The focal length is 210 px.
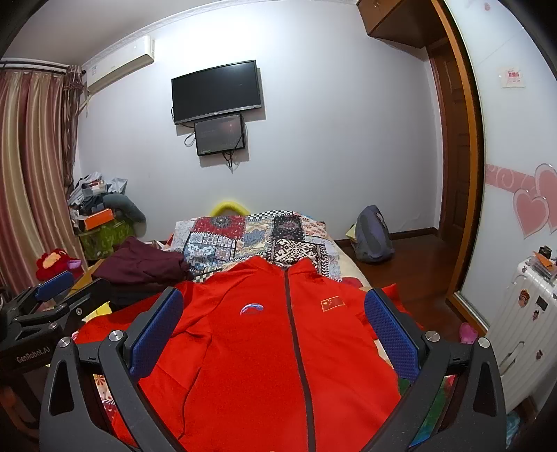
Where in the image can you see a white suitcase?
(522, 330)

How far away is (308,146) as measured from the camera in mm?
1659

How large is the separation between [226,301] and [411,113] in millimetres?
2195

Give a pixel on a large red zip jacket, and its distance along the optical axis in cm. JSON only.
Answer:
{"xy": [265, 348], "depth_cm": 38.6}

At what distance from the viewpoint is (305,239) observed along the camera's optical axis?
0.909m

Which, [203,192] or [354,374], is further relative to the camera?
[203,192]

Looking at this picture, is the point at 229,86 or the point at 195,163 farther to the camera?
the point at 195,163

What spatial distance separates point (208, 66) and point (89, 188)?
1558mm

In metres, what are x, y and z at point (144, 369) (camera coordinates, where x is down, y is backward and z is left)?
(0.057, -0.062, 0.051)

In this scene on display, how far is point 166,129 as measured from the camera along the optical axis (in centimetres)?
159.7

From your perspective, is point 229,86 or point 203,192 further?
point 203,192

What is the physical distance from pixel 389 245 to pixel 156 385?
1.796m

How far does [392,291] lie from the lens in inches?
18.61

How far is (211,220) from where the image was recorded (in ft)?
3.510

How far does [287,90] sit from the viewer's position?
1.488 meters

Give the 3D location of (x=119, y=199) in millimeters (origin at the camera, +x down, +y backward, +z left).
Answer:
(-285, -1566, 1377)

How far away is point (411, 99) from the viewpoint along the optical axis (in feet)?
4.746

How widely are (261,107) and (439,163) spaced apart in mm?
1856

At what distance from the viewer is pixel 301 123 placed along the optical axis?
1.591 m
